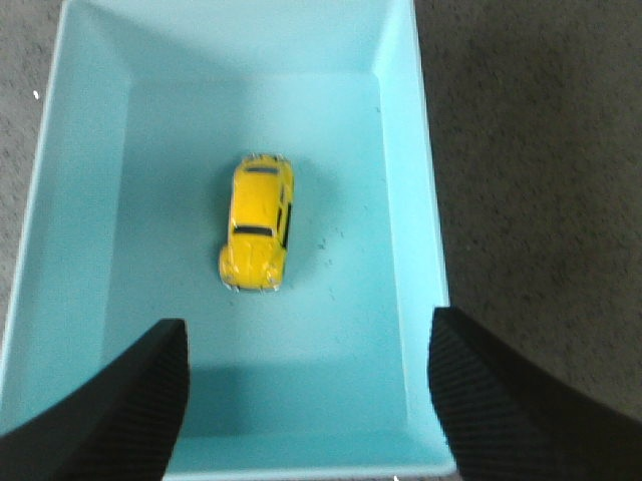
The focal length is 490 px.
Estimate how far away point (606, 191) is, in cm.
40.4
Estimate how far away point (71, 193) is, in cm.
32.0
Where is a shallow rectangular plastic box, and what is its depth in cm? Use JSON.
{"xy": [410, 191], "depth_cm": 33.8}
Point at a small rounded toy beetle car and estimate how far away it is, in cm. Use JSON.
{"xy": [258, 223], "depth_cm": 34.3}
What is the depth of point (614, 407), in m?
0.352
